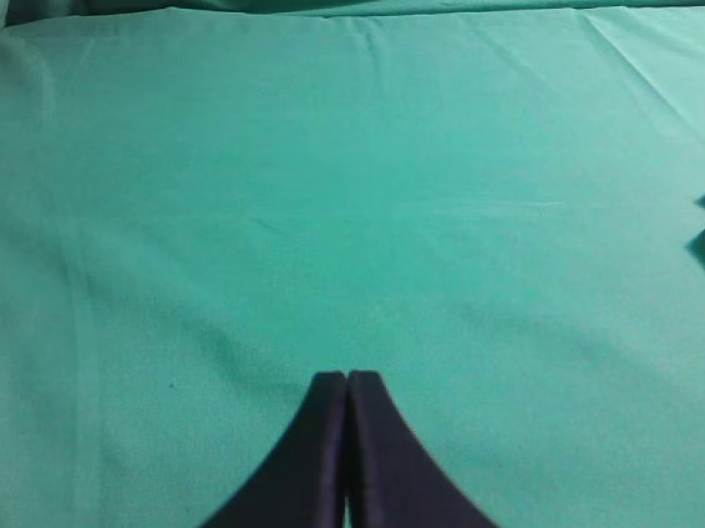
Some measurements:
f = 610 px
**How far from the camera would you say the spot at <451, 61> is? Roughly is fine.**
Looks like 0.50 m.

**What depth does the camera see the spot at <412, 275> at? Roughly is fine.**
Around 0.32 m.

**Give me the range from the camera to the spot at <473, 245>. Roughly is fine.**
Around 0.34 m.

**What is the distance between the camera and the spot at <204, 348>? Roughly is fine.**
Roughly 0.28 m from the viewpoint.

